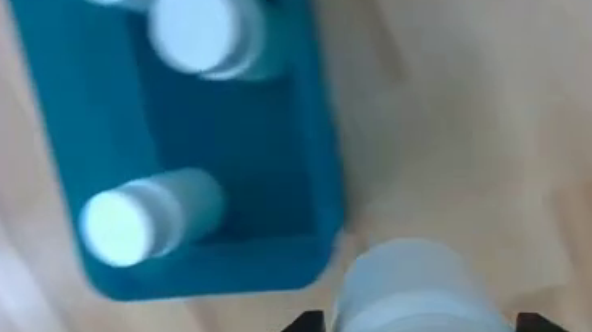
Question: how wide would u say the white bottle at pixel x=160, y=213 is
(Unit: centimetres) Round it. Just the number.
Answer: 4

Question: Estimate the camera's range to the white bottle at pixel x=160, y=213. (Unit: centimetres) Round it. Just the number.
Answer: 24

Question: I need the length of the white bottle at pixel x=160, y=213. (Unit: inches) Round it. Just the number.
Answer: 3

